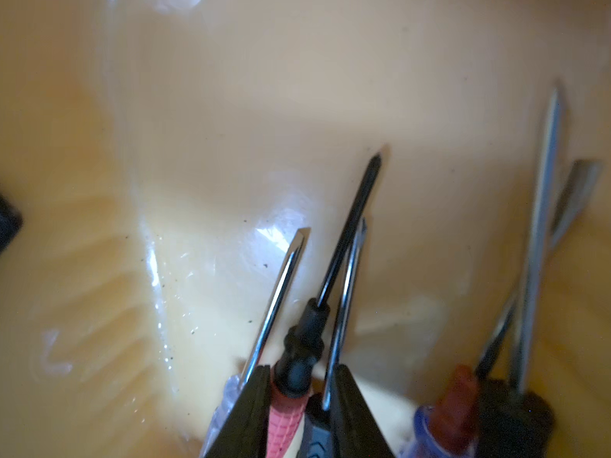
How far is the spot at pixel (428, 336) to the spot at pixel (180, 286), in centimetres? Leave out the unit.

9.7

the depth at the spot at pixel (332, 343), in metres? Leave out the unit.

0.100

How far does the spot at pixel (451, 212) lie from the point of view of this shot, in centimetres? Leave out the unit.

7.8

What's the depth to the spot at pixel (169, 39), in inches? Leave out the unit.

3.0

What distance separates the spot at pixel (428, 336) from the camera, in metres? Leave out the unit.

0.092

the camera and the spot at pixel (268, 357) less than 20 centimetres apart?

Yes.

